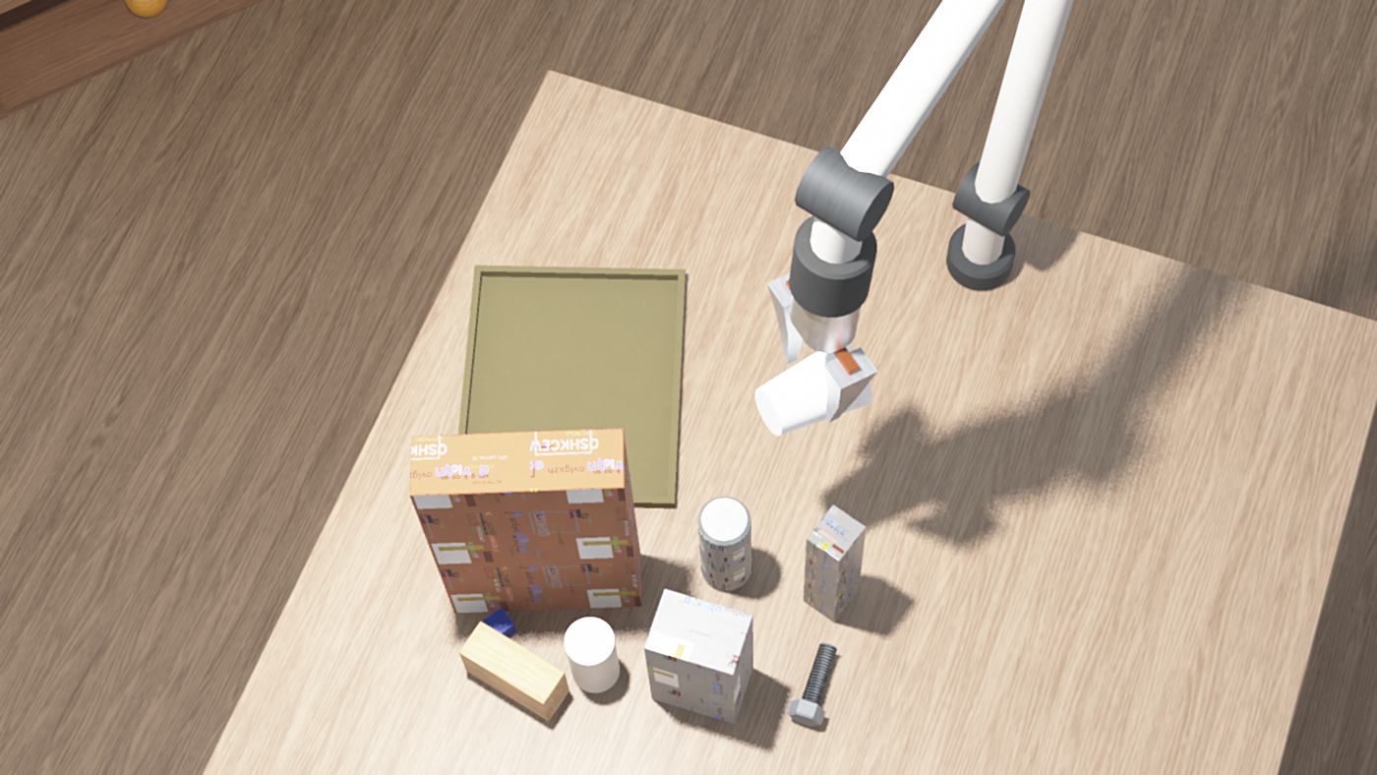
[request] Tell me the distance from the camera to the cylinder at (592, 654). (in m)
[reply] 2.06 meters
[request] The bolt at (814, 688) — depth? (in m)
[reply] 2.11 meters
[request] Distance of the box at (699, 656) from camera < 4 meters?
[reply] yes
